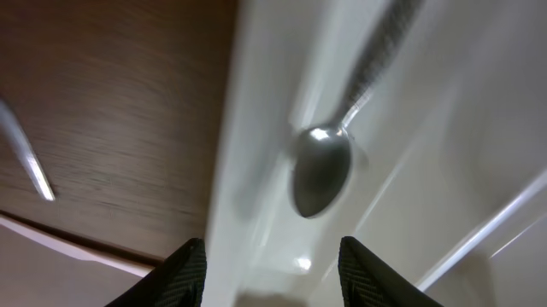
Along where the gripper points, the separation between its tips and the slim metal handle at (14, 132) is 3.2 inches.
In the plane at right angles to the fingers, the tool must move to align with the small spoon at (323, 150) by 1.0 inches right and 0.4 inches up.
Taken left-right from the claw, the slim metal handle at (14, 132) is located 6.1 inches left.
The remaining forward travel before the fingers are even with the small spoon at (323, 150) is 2.3 inches.
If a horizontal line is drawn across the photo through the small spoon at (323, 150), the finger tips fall below it.
